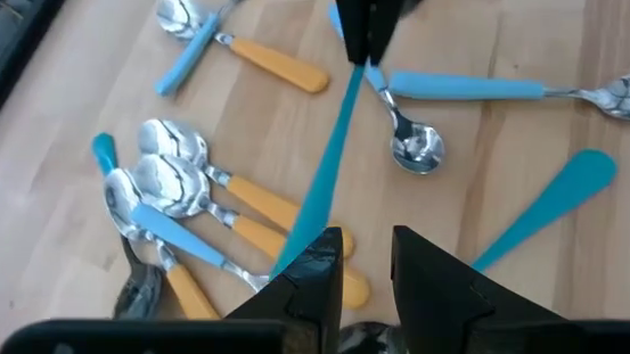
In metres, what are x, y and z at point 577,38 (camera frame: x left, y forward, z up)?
(-0.156, 0.213, 0.083)

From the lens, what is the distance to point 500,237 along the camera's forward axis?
0.189 m

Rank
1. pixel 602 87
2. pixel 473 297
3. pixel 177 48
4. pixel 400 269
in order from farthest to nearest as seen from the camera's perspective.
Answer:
pixel 177 48 > pixel 602 87 > pixel 400 269 > pixel 473 297

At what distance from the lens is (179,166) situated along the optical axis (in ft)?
0.868

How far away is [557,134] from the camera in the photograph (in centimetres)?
19.7

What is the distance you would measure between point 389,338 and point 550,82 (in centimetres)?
17.1

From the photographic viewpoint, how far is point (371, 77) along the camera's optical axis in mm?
247

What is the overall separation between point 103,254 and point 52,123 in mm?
175

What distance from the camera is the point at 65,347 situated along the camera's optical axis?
3.7 centimetres

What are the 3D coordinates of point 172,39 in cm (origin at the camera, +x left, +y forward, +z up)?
(13.5, 35.3, 13.0)

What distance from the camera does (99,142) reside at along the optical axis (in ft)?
1.088

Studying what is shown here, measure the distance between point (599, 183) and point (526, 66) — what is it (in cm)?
8.1

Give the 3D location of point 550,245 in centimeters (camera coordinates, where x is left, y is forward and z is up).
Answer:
(-11.8, 17.9, -3.4)

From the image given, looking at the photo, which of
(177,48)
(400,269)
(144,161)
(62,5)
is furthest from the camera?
(62,5)

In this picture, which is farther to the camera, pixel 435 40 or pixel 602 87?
pixel 435 40

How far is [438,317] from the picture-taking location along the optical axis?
67 millimetres

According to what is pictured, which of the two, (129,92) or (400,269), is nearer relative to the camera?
(400,269)

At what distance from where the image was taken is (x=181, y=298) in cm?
23.6

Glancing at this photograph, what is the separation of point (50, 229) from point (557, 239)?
0.374 meters

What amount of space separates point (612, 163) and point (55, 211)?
0.406 metres

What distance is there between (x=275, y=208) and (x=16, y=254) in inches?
9.94

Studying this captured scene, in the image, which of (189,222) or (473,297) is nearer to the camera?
(473,297)

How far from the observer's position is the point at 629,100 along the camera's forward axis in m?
0.183
